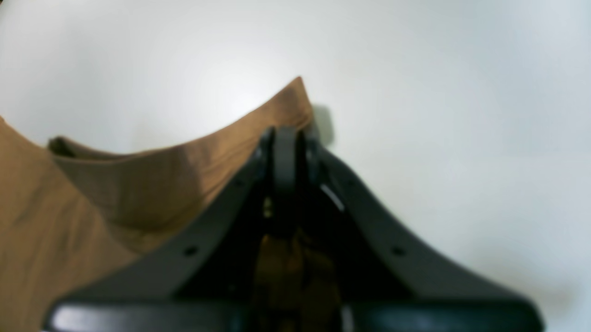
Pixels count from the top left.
Prompt: What's the spatial distance between the spot at pixel column 488, row 115 and the spot at pixel column 121, row 252 in centimetres? Roughly is fine. Leave out the unit.
Response: 20

Prompt: Estimate the distance between the camera and the spot at pixel column 473, row 144. (in centimetres) Roughly is fine. Leave out the unit.
Response: 11

Prompt: Looking at this photo, what's the depth of the spot at pixel column 586, row 316 in centimetres? Roughly is fine. Leave out the unit.
Response: 8

Prompt: Pick the farther one: the spot at pixel column 461, row 174 or the spot at pixel column 206, row 102.
Response: spot at pixel column 206, row 102

Prompt: Camera distance of the spot at pixel column 164, row 14 in centimetres? Roughly is fine. Leave out the unit.
Response: 18

